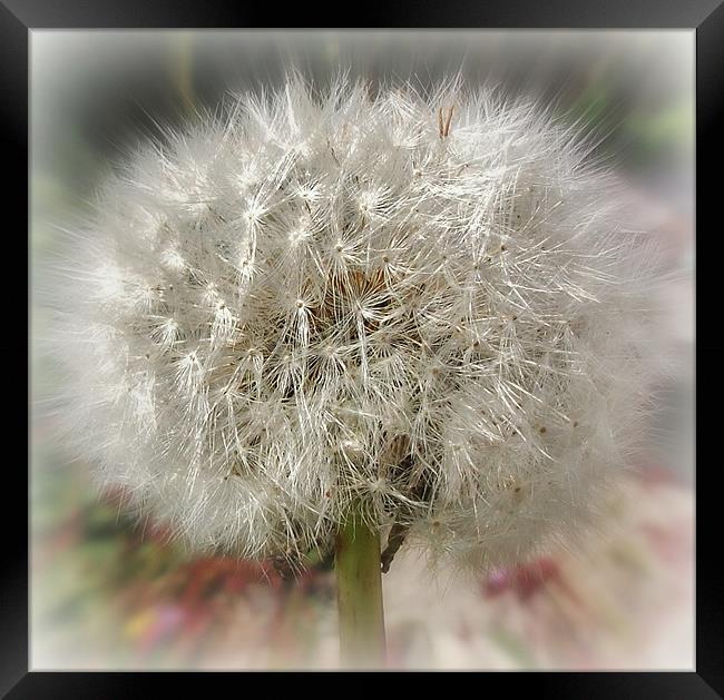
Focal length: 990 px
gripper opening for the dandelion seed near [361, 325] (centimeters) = 4.4
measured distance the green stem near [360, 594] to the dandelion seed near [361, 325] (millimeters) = 24
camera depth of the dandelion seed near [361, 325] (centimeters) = 7.1
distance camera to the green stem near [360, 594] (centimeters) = 8.1
